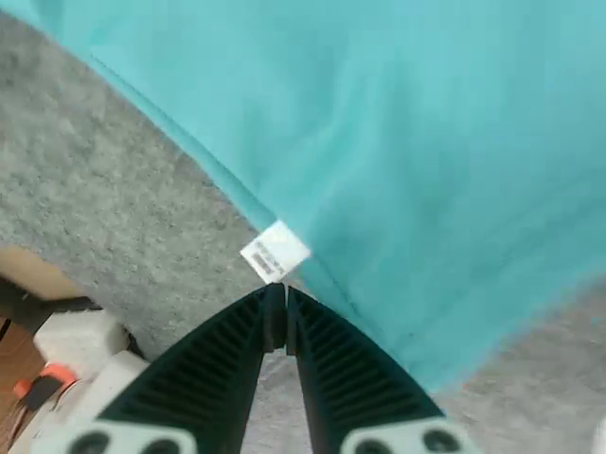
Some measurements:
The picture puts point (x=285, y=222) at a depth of 14 centimetres.
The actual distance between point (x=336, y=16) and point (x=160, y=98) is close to 6 centimetres.
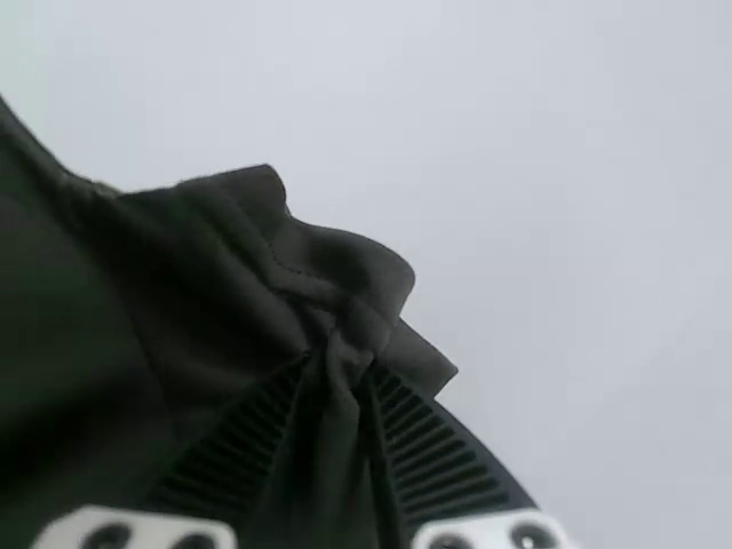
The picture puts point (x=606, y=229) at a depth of 23 centimetres.
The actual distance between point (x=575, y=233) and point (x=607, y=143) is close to 4 centimetres.
